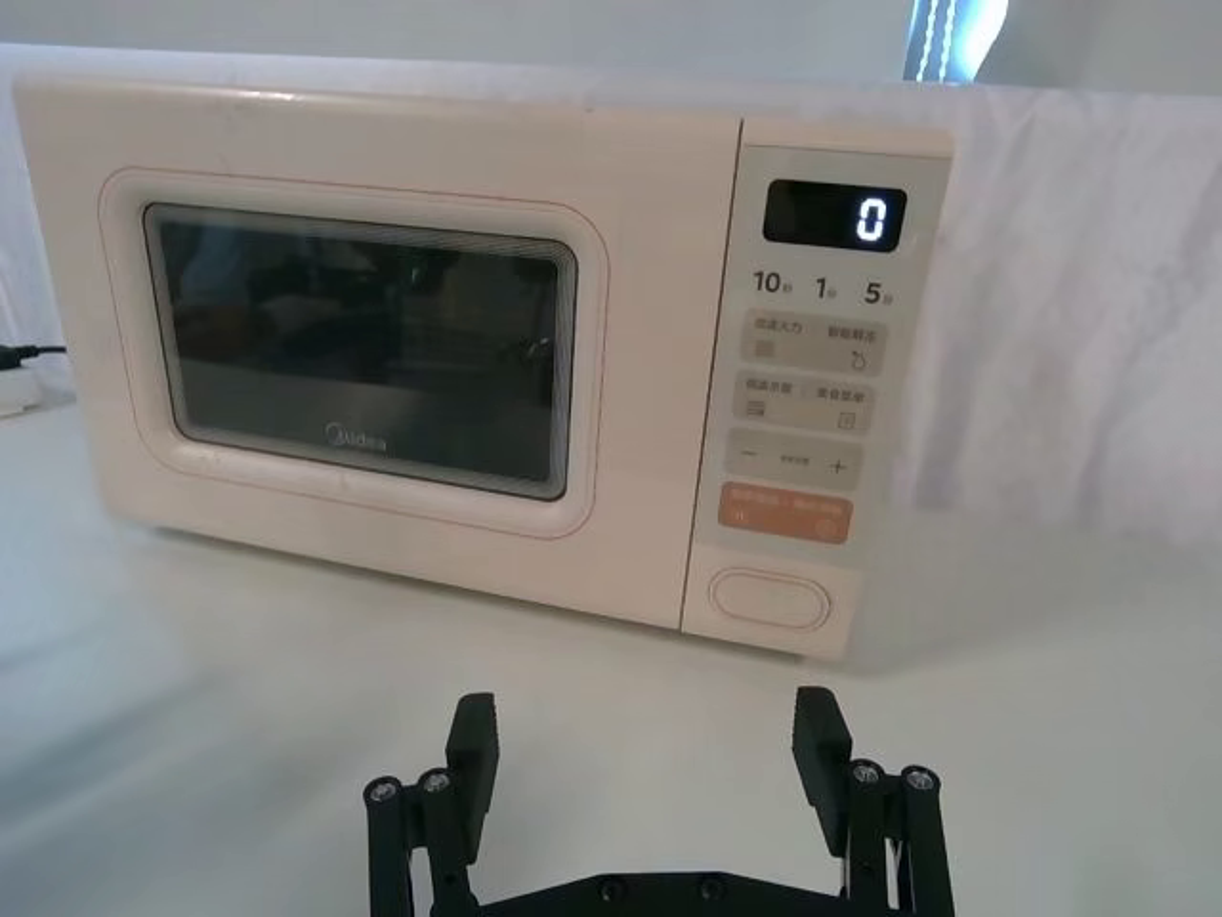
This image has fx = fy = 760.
Input: What size is the button along its longest edge, in m?
Output: 0.056
